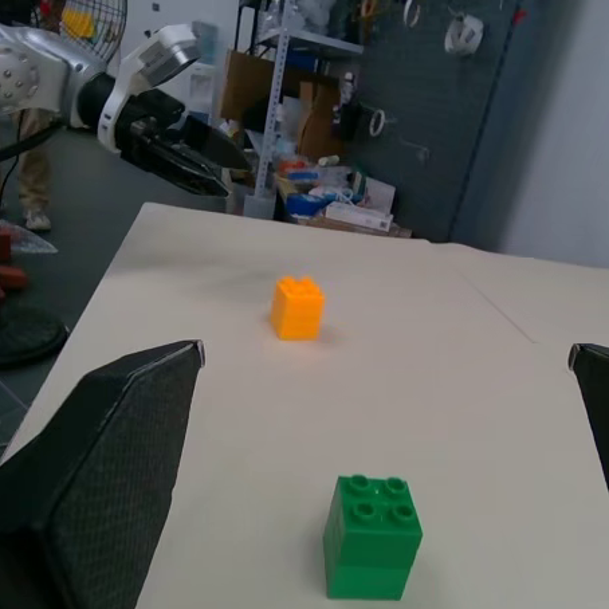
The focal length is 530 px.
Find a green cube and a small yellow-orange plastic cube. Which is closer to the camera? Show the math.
Green cube: pixel (372, 535), depth ≈ 20.1 cm
Small yellow-orange plastic cube: pixel (298, 301), depth ≈ 39.6 cm
Comparison: 20.1 < 39.6
Closer to the camera: green cube
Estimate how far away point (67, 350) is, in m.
0.331
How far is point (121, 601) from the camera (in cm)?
6.6
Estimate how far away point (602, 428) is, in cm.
9.0
